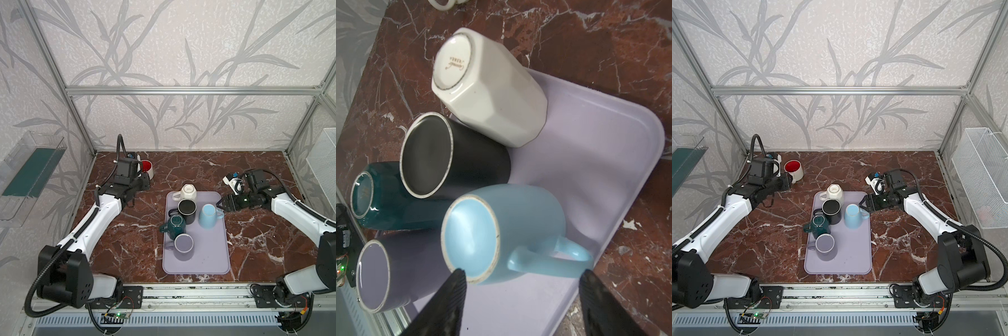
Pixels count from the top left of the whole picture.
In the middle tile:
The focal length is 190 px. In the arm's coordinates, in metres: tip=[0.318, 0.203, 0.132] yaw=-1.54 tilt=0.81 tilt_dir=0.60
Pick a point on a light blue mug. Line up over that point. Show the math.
Light blue mug: pixel (505, 233)
Going straight down, the gripper lands at: (566, 245)
Error right in the image ~ -0.023 m
Error up in the image ~ 0.016 m
Image right, in the arm's axes = (cos(yaw), sin(yaw)) = (cos(-1.54), sin(-1.54)) = (0.031, -1.000)
Image up, in the arm's axes = (-sin(yaw), cos(yaw)) = (1.000, 0.031)
Move = error right * image right + error up * image up = -0.023 * (0.031, -1.000) + 0.016 * (1.000, 0.031) = (0.015, 0.023) m
Target = tip + move = (0.318, 0.203) + (0.015, 0.023) = (0.333, 0.226) m
Length of the move = sqrt(0.015**2 + 0.023**2) = 0.027 m
Lined up already (within 0.02 m)? 0.027 >= 0.02, so no
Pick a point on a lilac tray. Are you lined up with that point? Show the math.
Lilac tray: pixel (592, 145)
Going straight down, the gripper lands at: (566, 245)
Error right in the image ~ 0.025 m
Error up in the image ~ 0.091 m
Image right, in the arm's axes = (cos(yaw), sin(yaw)) = (cos(-1.54), sin(-1.54)) = (0.031, -1.000)
Image up, in the arm's axes = (-sin(yaw), cos(yaw)) = (1.000, 0.031)
Move = error right * image right + error up * image up = 0.025 * (0.031, -1.000) + 0.091 * (1.000, 0.031) = (0.092, -0.022) m
Target = tip + move = (0.318, 0.203) + (0.092, -0.022) = (0.410, 0.181) m
Length of the move = sqrt(0.092**2 + (-0.022)**2) = 0.095 m
Lined up (within 0.02 m)? 0.095 >= 0.02, so no
